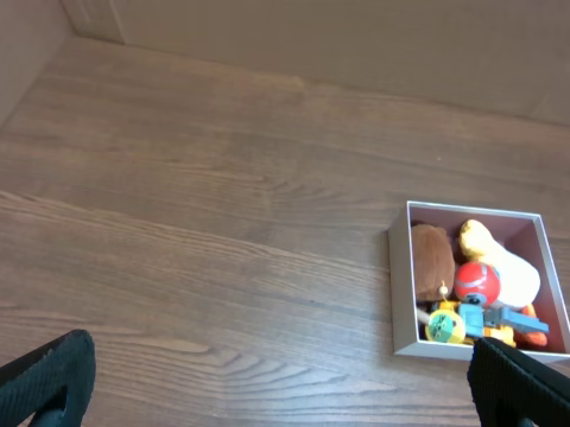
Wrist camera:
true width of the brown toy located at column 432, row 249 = 0.053 m
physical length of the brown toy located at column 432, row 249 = 0.100 m
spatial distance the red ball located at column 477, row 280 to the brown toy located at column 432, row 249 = 0.067 m
